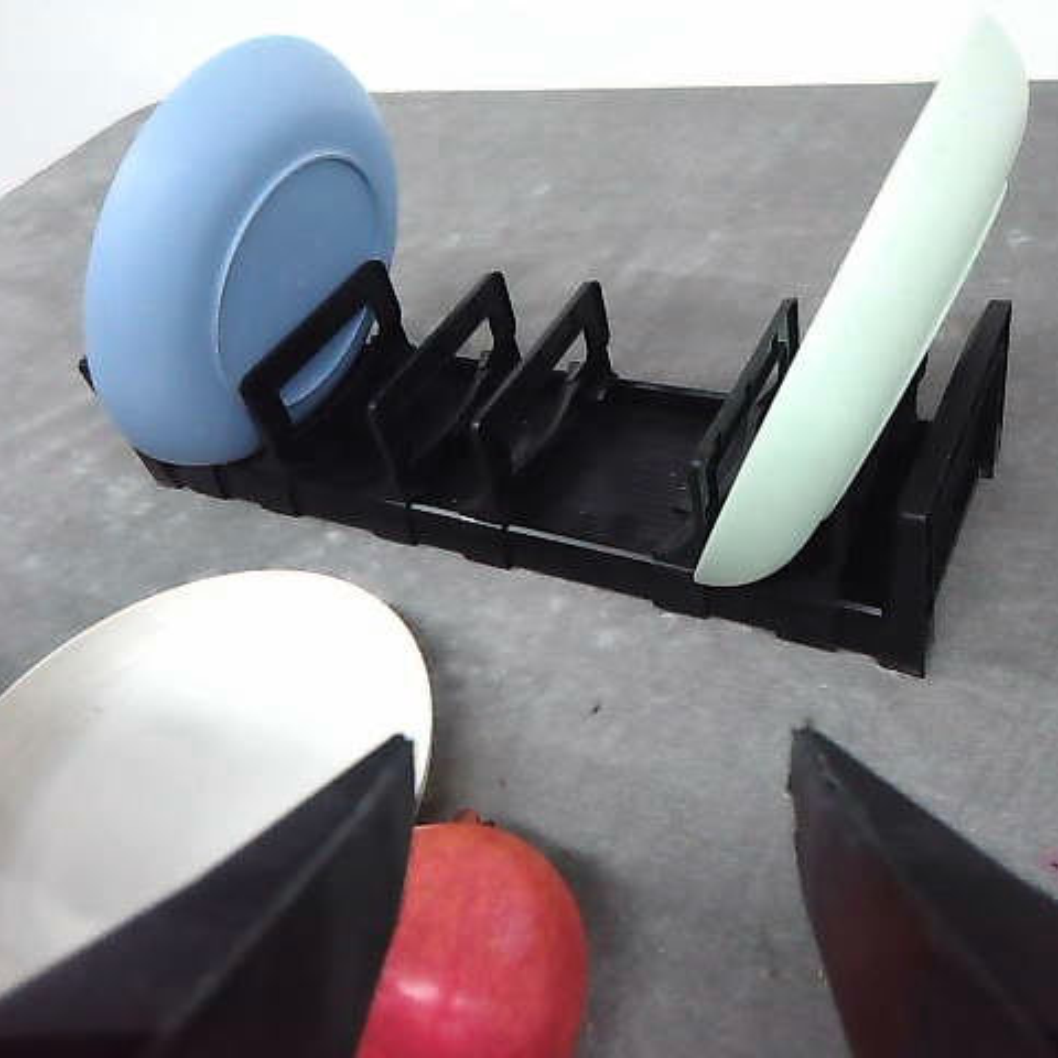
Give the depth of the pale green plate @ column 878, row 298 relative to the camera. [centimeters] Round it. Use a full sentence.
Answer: From where the picture was taken, the pale green plate @ column 878, row 298 is about 24 centimeters away.
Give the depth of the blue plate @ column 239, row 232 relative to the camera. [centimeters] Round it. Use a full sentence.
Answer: From where the picture was taken, the blue plate @ column 239, row 232 is about 39 centimeters away.
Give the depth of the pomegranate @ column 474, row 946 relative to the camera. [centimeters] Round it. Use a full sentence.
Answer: From where the picture was taken, the pomegranate @ column 474, row 946 is about 25 centimeters away.
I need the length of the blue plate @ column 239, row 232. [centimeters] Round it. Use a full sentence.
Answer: The length of the blue plate @ column 239, row 232 is about 17 centimeters.
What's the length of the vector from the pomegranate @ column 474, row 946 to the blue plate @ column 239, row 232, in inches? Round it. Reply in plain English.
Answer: Straight-line distance, the pomegranate @ column 474, row 946 to the blue plate @ column 239, row 232: 11 inches.
